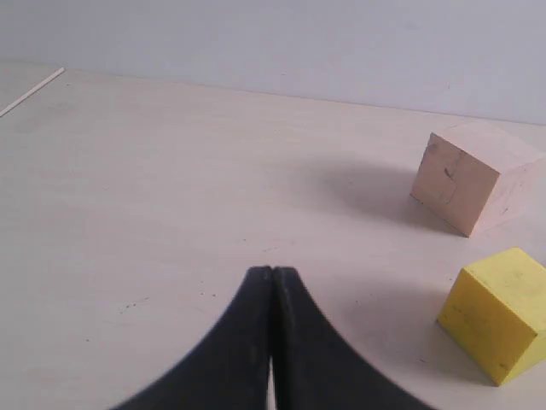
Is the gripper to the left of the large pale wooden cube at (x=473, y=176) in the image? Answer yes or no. yes
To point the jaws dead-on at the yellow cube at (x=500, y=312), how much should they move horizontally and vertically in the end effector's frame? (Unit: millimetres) 145 mm to the right; 99 mm down
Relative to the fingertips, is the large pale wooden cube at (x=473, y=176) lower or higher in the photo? higher
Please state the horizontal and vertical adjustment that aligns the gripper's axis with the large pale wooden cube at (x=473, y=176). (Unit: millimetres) 185 mm to the right; 57 mm down
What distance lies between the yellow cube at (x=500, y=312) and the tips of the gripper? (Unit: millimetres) 215 mm
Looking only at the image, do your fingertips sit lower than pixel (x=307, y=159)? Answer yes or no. yes
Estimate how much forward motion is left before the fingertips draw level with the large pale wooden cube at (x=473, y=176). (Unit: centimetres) 26.9 cm
